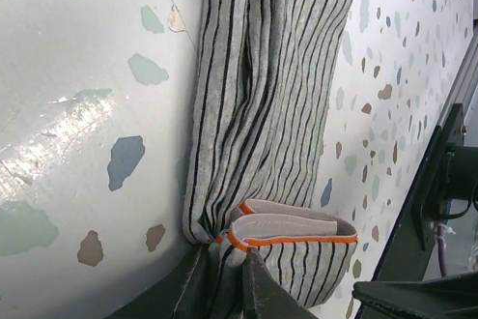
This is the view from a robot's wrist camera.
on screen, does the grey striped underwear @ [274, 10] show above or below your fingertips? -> above
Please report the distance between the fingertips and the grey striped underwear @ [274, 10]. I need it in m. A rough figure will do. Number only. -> 0.10
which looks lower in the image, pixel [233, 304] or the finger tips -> pixel [233, 304]
